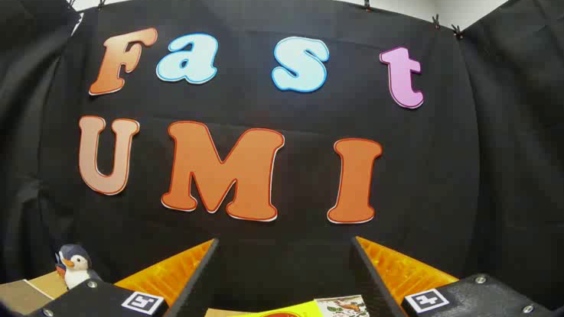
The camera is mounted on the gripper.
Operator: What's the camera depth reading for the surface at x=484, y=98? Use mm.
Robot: Approx. 800 millimetres.
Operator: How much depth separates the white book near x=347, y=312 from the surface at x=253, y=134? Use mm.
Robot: Approx. 241 millimetres.
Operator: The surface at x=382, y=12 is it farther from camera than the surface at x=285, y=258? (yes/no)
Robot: Yes.
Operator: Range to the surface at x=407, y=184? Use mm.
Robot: Approx. 780 millimetres.
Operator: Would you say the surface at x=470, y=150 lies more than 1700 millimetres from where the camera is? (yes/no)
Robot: No.
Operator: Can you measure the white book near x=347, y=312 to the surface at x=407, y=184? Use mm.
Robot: Approx. 512 millimetres.
